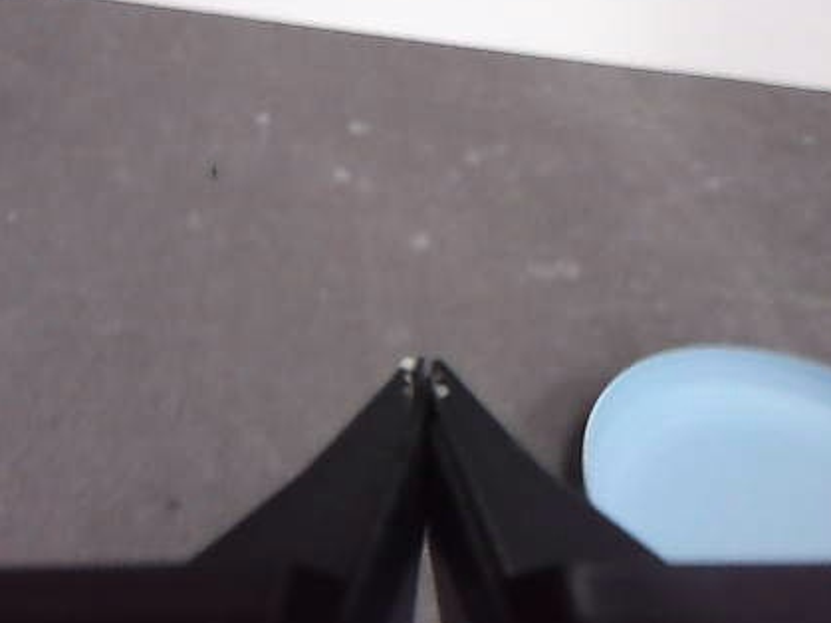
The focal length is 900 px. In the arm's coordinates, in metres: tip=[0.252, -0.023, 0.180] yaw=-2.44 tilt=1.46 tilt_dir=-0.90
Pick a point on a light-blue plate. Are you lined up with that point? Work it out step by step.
Light-blue plate: pixel (732, 455)
Spot straight below the gripper: below the picture
Gap right in the picture ≈ 0.171 m
Gap up in the picture ≈ 0.200 m
Picture right, in the arm's axes = (cos(yaw), sin(yaw)) = (cos(-2.44), sin(-2.44)) = (-0.764, -0.645)
Picture up, in the arm's axes = (-sin(yaw), cos(yaw)) = (0.645, -0.764)
Move = gap right × picture right + gap up × picture up = 0.171 × (-0.764, -0.645) + 0.200 × (0.645, -0.764) = (-0.002, -0.263) m
Target = tip + move = (0.252, -0.023) + (-0.002, -0.263) = (0.250, -0.286) m
Length of the move = √((-0.002)² + (-0.263)²) = 0.263 m
Lined up (within 0.02 m)? 0.263 ≥ 0.02, so no
